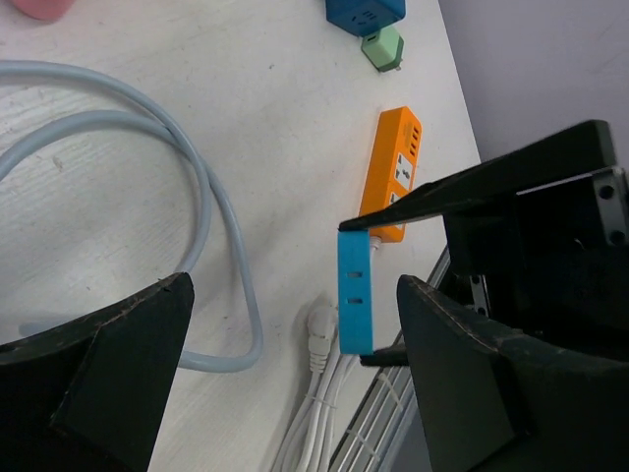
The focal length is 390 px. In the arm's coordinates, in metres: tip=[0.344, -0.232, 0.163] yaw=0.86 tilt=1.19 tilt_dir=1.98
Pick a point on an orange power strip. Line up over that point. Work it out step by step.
Orange power strip: at (398, 135)
Going straight down, the gripper lands at: (135, 281)
Gap right in the picture ≈ 0.272 m
Gap up in the picture ≈ 0.165 m
Picture right, in the arm's axes = (cos(yaw), sin(yaw)) = (cos(0.86), sin(0.86)) = (0.652, 0.758)
Picture up, in the arm's axes = (-sin(yaw), cos(yaw)) = (-0.758, 0.652)
Move = gap right × picture right + gap up × picture up = 0.272 × (0.652, 0.758) + 0.165 × (-0.758, 0.652) = (0.052, 0.314) m
New position = tip + move = (0.344, -0.232) + (0.052, 0.314) = (0.396, 0.082) m
Distance to move = √(0.052² + 0.314²) = 0.318 m
Lined up to begin with (within 0.02 m)? 0.318 ≥ 0.02, so no
